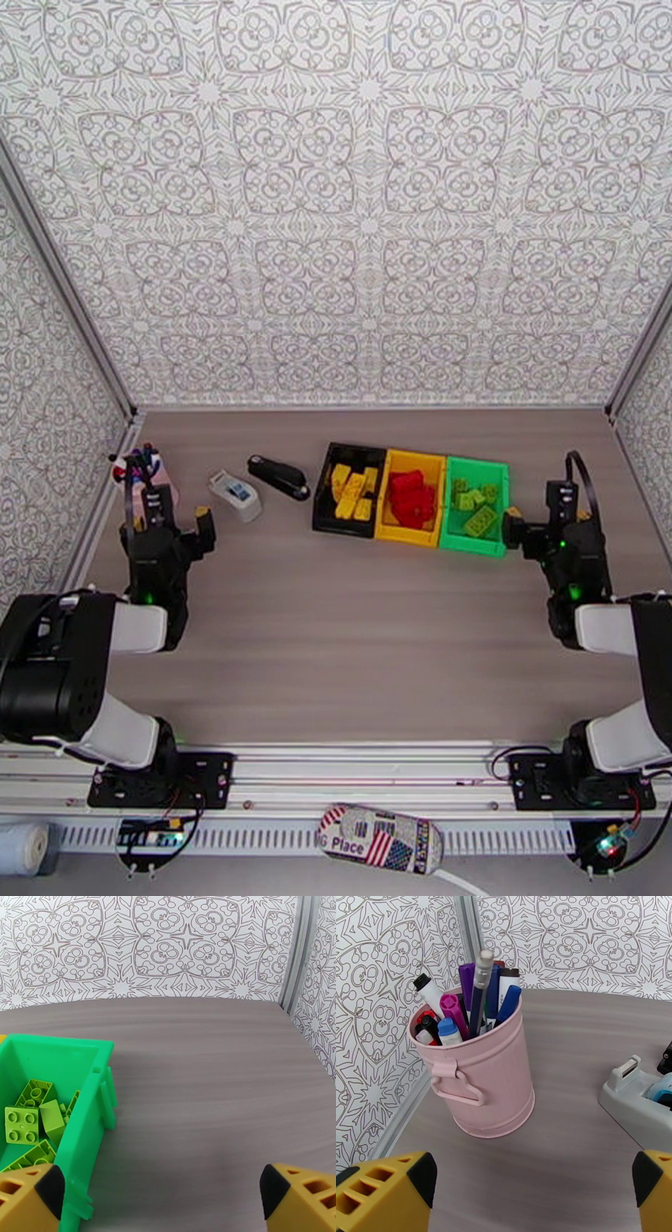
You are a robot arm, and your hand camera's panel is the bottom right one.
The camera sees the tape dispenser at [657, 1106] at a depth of 156 millimeters.
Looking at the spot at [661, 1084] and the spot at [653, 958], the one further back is the spot at [653, 958].
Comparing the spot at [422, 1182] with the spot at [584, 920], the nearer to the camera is the spot at [422, 1182].
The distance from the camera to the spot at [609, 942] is 343 millimeters.
